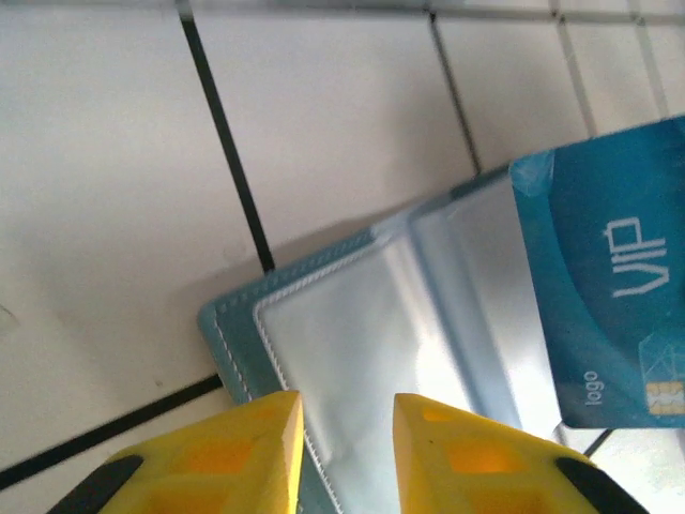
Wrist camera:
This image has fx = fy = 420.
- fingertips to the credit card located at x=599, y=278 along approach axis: 2.8 cm
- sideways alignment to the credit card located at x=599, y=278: Right by 6.6 cm
